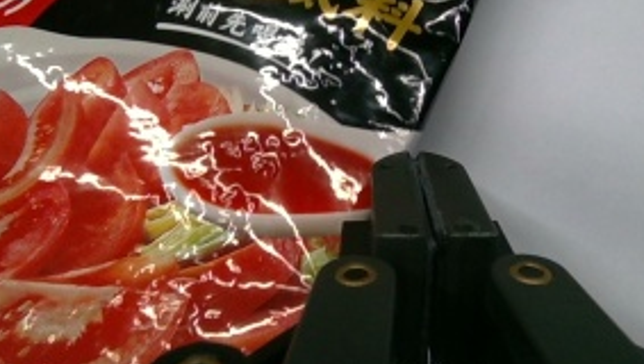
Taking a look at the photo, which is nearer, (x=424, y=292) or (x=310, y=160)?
(x=424, y=292)

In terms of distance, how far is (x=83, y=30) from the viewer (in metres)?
0.13

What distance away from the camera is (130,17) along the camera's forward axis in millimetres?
126

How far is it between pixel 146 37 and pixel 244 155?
0.04 meters

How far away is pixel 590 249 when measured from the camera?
11.9 centimetres

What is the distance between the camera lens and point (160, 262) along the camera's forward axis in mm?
104

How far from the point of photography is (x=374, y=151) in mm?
93

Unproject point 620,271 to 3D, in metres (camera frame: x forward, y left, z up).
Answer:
(0.115, -0.073, -0.022)

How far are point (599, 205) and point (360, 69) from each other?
0.235ft

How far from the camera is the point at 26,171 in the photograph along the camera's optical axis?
11.4 cm

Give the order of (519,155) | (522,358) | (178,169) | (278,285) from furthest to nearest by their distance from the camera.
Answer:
(519,155)
(178,169)
(278,285)
(522,358)

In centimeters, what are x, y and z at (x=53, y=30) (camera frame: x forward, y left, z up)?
(12.8, 6.6, 3.8)

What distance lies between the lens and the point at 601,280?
11.5 centimetres

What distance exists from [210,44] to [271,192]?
3.9 centimetres

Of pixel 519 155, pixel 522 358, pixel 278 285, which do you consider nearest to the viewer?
pixel 522 358

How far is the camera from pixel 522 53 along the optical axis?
0.472 feet

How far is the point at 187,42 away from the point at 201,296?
5.9 cm

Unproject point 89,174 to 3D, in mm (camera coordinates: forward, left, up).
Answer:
(111, 49, 2)

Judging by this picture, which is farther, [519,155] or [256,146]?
[519,155]

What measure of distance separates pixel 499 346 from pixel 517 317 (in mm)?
10

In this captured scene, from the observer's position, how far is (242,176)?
108 mm

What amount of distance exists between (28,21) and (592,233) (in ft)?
0.50

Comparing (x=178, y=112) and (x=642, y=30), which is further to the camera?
(x=642, y=30)
